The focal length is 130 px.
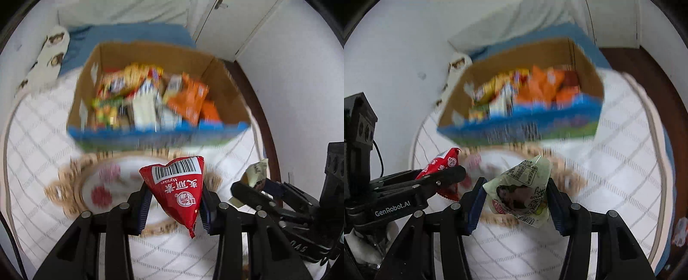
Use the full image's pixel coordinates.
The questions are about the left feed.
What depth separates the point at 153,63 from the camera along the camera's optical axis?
1.032ft

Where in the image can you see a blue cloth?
(129, 32)

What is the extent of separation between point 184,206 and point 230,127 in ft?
0.601

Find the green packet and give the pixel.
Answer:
(257, 174)

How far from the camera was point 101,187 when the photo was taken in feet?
0.744

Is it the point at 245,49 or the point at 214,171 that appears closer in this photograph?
the point at 214,171

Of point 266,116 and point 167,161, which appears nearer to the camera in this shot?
point 167,161

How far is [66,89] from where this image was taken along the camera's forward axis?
0.251 meters

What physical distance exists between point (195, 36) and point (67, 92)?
1.879 m

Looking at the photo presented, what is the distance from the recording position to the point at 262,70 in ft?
4.555

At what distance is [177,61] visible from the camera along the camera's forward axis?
1.052ft

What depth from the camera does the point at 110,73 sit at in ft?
1.013

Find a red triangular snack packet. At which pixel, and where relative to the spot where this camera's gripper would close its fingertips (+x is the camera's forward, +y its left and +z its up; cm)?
[177,189], offset (-4.1, -0.4, 0.4)

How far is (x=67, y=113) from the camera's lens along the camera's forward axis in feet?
0.768

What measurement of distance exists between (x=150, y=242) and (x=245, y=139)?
0.397 m

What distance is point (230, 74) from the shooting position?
1.686 meters

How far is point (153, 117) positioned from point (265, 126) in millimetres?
1899

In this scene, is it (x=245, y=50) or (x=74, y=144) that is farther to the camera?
(x=245, y=50)

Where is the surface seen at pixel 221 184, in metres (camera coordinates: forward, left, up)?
(0.309, -0.122, -0.099)

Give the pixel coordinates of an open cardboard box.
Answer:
(228, 95)

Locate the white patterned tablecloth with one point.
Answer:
(43, 172)

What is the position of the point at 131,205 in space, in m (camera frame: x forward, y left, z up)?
(0.080, 0.028, -0.040)
